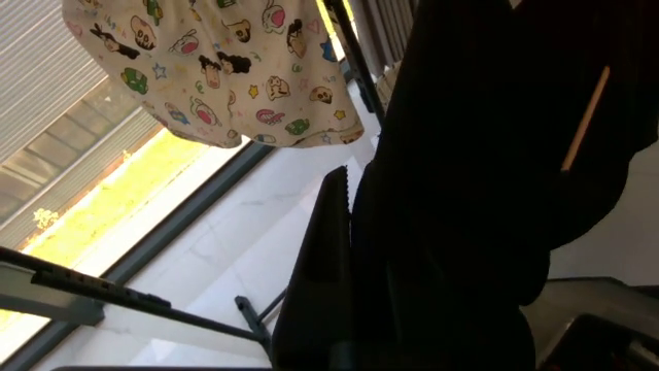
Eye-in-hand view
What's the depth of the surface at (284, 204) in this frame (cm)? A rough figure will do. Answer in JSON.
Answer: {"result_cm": 145}
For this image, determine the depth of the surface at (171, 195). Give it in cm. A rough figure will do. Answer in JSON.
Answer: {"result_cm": 153}
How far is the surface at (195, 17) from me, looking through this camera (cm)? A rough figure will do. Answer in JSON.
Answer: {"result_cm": 51}
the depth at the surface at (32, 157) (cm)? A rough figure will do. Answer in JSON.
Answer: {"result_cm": 108}
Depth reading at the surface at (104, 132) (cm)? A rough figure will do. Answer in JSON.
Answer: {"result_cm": 117}
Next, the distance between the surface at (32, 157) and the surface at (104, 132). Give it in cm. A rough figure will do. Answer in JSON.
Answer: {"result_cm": 22}
